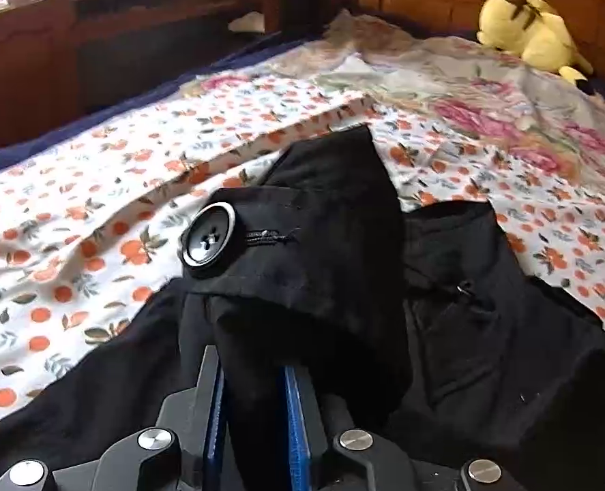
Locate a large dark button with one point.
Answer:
[208,242]

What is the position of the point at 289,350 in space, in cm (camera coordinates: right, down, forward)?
(-0.3, 2.8, 11.5)

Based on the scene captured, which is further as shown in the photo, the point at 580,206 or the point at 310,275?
the point at 580,206

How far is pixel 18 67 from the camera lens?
100.0cm

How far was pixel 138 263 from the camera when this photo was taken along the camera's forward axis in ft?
1.396

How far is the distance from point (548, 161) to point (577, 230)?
257mm

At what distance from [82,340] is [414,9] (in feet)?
6.197

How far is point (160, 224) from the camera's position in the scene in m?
0.477

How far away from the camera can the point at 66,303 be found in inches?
14.54

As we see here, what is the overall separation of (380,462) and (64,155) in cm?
68.7

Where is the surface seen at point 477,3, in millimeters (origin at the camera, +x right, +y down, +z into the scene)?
(765, -1030, 1531)

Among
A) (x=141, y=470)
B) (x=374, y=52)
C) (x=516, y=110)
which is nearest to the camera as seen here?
(x=141, y=470)

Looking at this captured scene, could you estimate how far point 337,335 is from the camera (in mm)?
116

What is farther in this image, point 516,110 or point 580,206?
point 516,110

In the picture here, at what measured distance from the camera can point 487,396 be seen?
335mm

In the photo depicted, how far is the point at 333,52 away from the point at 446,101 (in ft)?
1.359

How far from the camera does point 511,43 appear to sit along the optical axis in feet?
4.452

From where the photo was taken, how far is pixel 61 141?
2.124ft
